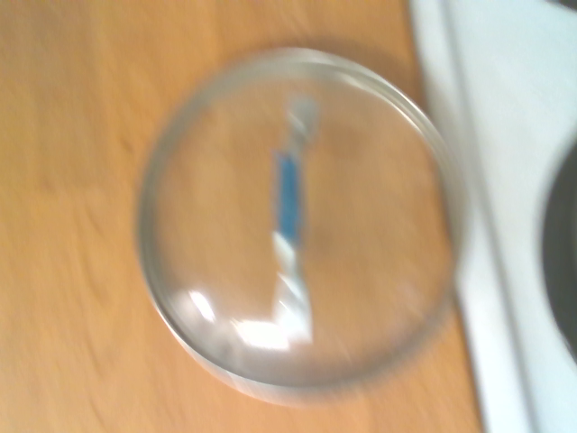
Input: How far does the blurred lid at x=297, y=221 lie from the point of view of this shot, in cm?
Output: That's 27.3 centimetres.
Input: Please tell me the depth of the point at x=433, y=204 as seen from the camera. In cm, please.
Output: Approximately 27.3 centimetres.
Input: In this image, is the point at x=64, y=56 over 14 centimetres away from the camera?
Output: yes
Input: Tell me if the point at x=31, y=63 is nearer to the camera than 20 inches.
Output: yes
